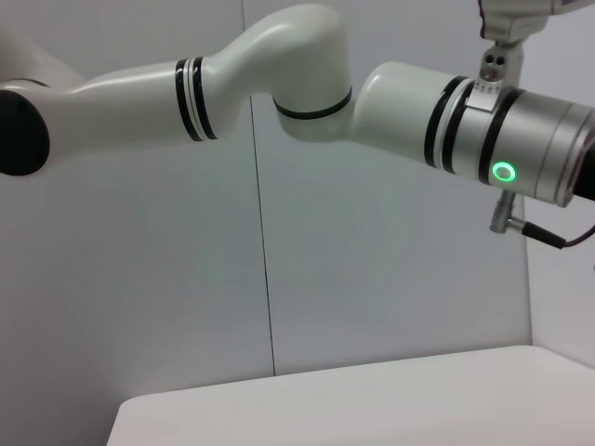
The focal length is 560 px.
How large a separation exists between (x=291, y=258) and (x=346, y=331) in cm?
13.9

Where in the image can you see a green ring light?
[504,171]

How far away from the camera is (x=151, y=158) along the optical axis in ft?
2.48

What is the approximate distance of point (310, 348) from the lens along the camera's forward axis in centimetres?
83.2

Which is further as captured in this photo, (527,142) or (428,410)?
(428,410)

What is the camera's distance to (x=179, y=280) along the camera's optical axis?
0.79m

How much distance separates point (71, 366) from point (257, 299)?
0.27 metres

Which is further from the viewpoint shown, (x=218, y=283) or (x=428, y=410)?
(x=218, y=283)

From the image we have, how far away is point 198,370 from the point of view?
31.77 inches

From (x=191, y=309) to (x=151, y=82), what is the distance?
47.9 cm

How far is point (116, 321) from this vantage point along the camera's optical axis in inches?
30.54

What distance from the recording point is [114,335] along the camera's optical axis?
77.7 centimetres

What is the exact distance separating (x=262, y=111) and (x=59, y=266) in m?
0.34

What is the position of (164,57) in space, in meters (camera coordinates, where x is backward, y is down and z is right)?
(-0.728, -0.215, -0.180)

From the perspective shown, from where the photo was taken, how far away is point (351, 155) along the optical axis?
0.81m

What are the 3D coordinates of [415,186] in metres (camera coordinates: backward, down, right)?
(-0.835, -0.056, 0.165)

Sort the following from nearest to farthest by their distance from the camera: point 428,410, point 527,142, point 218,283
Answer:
point 527,142 → point 428,410 → point 218,283

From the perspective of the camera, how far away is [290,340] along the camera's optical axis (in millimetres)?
826
